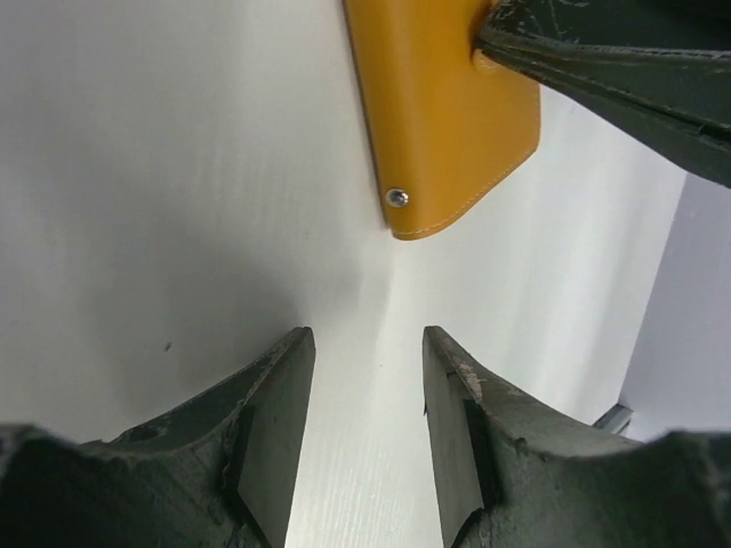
Q: How far is the spot at <565, 436> from me, looking through this camera?
A: Roughly 6.9 cm.
Q: Estimate, in the real 3D scene, the distance from the spot at <14, 71> to the spot at <565, 436>.
A: ~10.3 cm
Q: In three-dimensional space, how far apart are the spot at <41, 290> and the spot at <500, 438>?
A: About 8.6 cm, straight-line.
